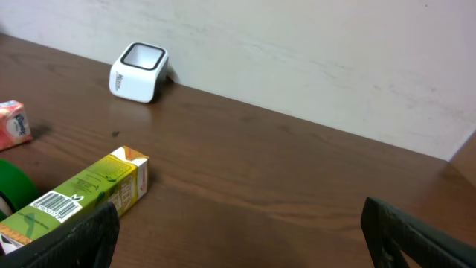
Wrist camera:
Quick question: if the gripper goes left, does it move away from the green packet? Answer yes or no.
No.
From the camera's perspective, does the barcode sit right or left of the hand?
left
